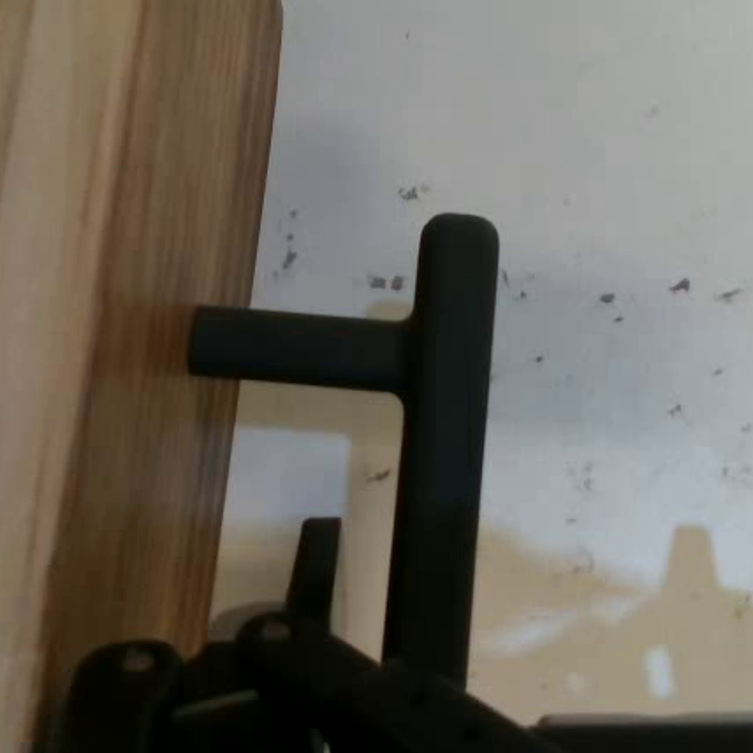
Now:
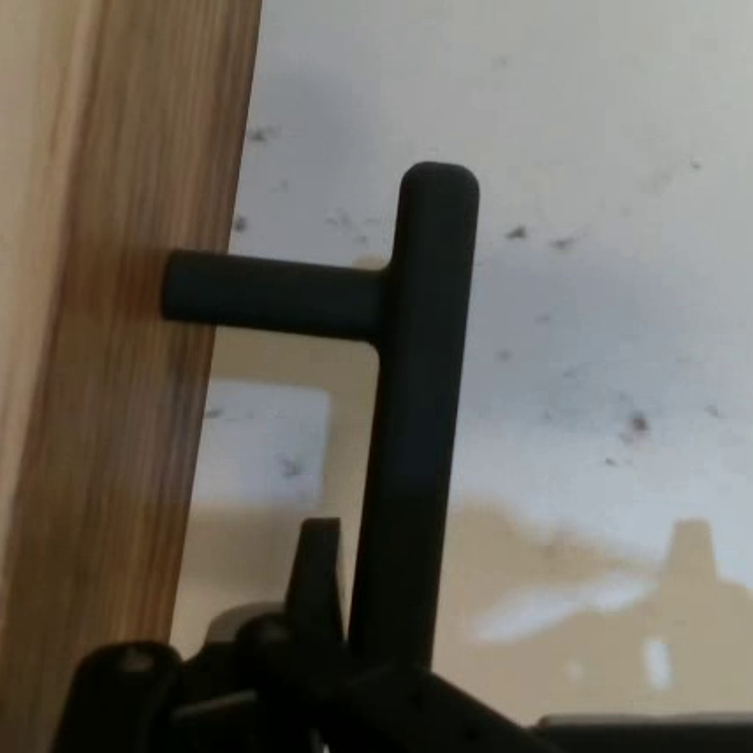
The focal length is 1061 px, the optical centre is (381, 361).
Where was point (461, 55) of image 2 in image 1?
[616, 108]
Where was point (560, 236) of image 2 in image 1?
[727, 288]
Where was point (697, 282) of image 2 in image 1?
out of view
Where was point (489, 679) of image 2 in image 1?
hidden
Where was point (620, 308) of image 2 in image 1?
out of view
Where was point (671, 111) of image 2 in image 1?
out of view
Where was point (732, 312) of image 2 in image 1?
out of view
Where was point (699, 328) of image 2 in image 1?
out of view
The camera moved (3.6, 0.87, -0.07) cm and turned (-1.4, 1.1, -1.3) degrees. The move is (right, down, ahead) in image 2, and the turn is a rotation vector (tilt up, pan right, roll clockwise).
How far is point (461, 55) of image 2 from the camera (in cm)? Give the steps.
Match in image 1: (616, 108)
Lens distortion: small
Without the rotation = (616, 108) rotated by (1.4, -1.1, 1.3) degrees = (602, 87)
Parallax in x = 602 − 461 = 141 px
Pixels from centre = 602 − 381 = 221 px
Depth = (focal length × move right − pixels from centre × move ahead) ÷ parallax = (1061 × 3.6 − 221 × (-0.07)) ÷ 141 = (3819.6 − (-15.47)) ÷ 141 = 3835.07 ÷ 141 = 27.2 cm
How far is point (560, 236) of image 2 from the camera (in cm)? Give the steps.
Match in image 1: (727, 288)
Lens distortion: small
Without the rotation = (727, 288) rotated by (1.4, -1.1, 1.3) degrees = (707, 270)
Parallax in x = 707 − 560 = 147 px
Pixels from centre = 707 − 381 = 326 px
Depth = (focal length × move right − pixels from centre × move ahead) ÷ parallax = (1061 × 3.6 − 326 × (-0.07)) ÷ 147 = (3819.6 − (-22.82)) ÷ 147 = 3842.42 ÷ 147 = 26.1 cm
